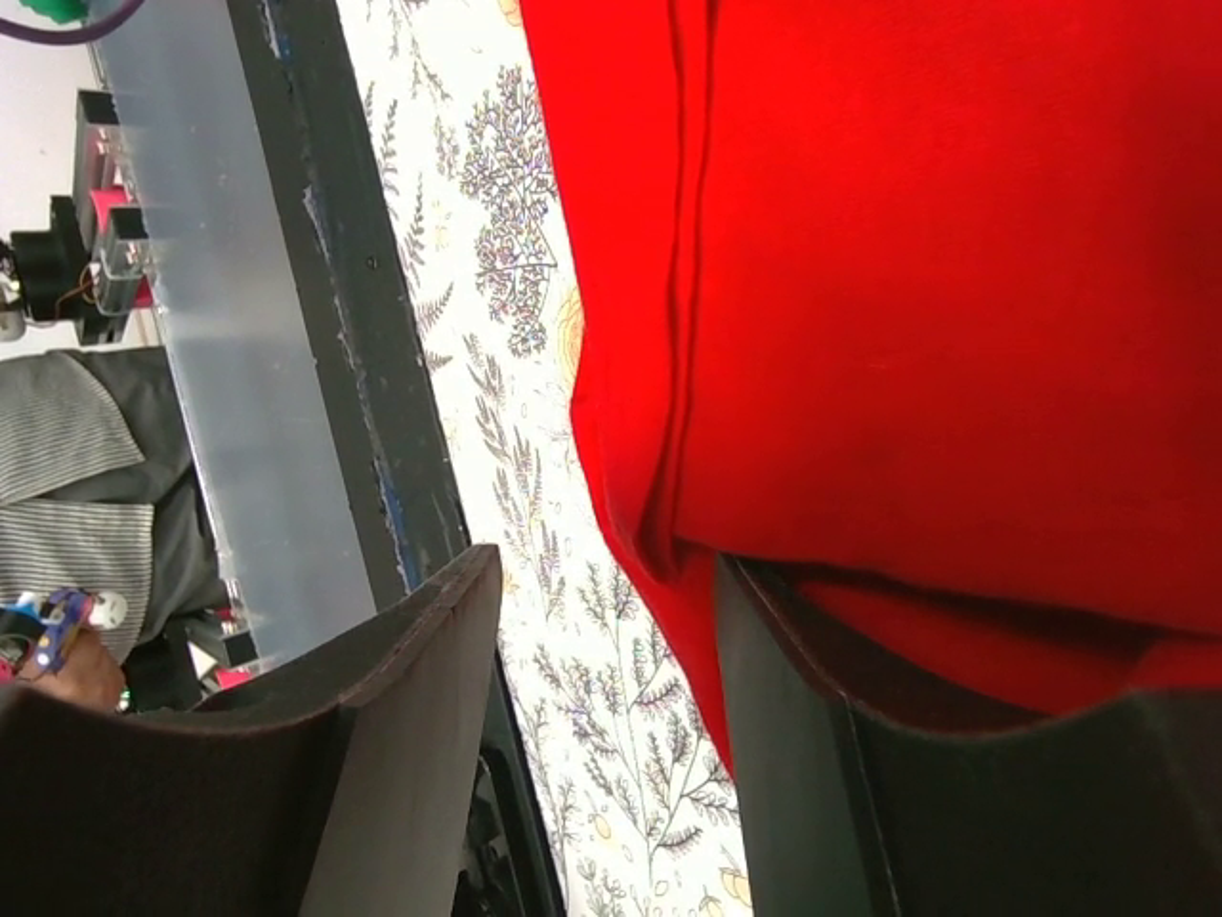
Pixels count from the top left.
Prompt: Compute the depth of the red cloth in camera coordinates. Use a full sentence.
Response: The red cloth appears at a camera distance of 9.5 cm.

